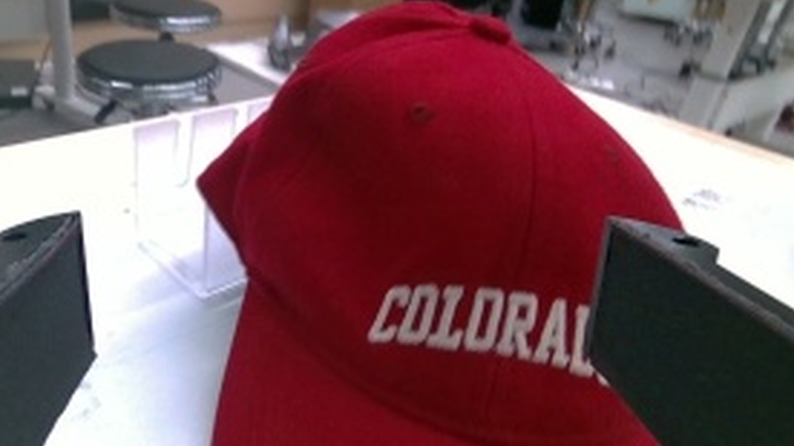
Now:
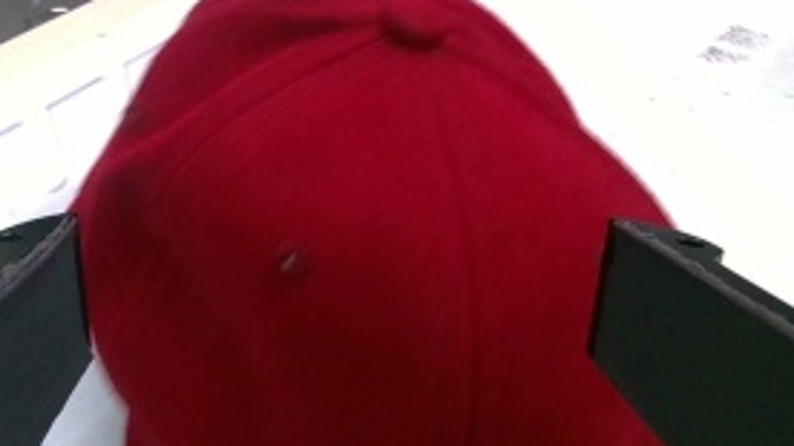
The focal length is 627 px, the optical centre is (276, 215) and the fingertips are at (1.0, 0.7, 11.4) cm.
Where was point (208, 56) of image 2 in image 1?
[353, 34]
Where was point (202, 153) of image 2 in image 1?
[361, 65]
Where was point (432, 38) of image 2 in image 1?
[503, 37]
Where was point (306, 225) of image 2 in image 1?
[431, 96]
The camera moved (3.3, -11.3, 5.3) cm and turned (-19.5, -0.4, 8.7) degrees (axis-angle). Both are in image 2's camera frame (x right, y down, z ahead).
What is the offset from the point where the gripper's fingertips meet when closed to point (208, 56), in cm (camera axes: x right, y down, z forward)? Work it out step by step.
In image 1: (353, 34)
Lens distortion: small
Without the rotation = (353, 34) rotated by (19.5, 0.4, -8.7) degrees = (320, -246)
Parallax in y = -246 − 56 = -302 px
Pixels from centre = -246 − 215 = -461 px
Depth = (focal length × move down − pixels from centre × move ahead) / parallax = (627 × (-11.3) − (-461) × 5.3) / (-302) = (-7085.1 − (-2443.3)) / (-302) = -4641.8 / (-302) = 15.4 cm
Right of the camera = (x − centre x) × depth / focal length = (208 − 276) × 15.4 / 627 = -1.7 cm
Down from the camera = (y − centre y) × depth / focal length = (56 − 215) × 15.4 / 627 = -3.9 cm
From the fingertips = (right, down, depth) − fingertips = (-1.7, -3.9, 15.4) − (1.0, 0.7, 11.4) = (-2.7, -4.6, 4.0) cm
Between the fingers? no
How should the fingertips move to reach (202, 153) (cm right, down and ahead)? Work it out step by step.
In image 1: (361, 65)
Lens distortion: small
Without the rotation = (361, 65) rotated by (19.5, 0.4, -8.7) degrees = (334, -205)
Parallax in y = -205 − 153 = -358 px
Pixels from centre = -205 − 215 = -420 px
Depth = (focal length × move down − pixels from centre × move ahead) / parallax = (627 × (-11.3) − (-420) × 5.3) / (-358) = (-7085.1 − (-2226)) / (-358) = -4859.1 / (-358) = 13.6 cm
Right of the camera = (x − centre x) × depth / focal length = (202 − 276) × 13.6 / 627 = -1.6 cm
Down from the camera = (y − centre y) × depth / focal length = (153 − 215) × 13.6 / 627 = -1.3 cm
From the fingertips = (right, down, depth) − fingertips = (-1.6, -1.3, 13.6) − (1.0, 0.7, 11.4) = (-2.6, -2.0, 2.2) cm
Between the fingers? no
